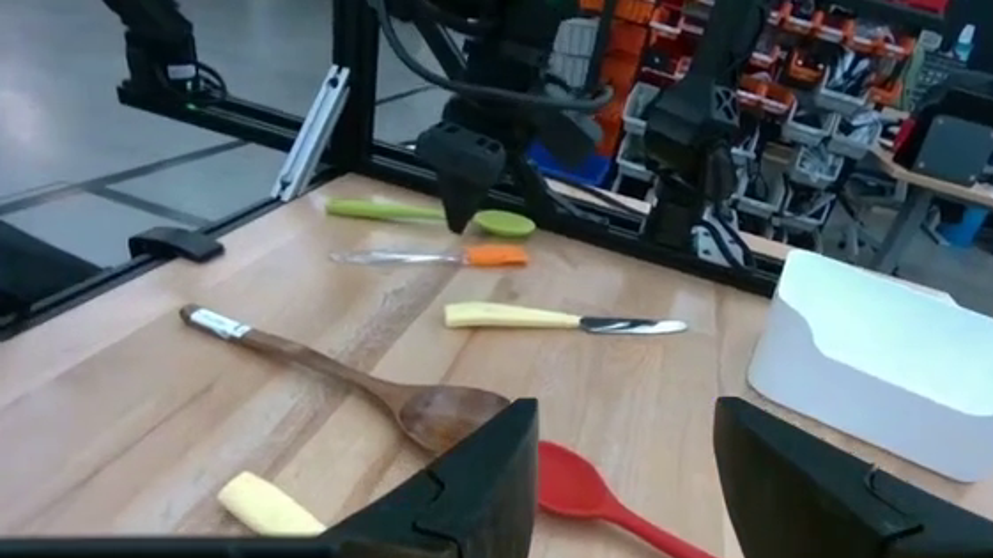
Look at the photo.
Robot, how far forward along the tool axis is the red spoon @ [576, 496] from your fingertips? Approx. 15.9 centimeters.
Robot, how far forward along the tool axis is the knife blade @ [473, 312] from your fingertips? Approx. 31.7 centimeters.
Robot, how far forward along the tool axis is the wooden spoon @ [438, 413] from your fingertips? Approx. 19.5 centimeters.
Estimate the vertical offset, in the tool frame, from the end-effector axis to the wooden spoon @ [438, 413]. Down by 11.0 centimeters.
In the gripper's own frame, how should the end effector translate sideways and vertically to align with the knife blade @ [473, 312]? Left by 8.5 centimeters, then down by 9.1 centimeters.
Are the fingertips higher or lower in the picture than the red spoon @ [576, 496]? Higher.
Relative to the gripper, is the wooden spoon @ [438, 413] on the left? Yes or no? Yes.
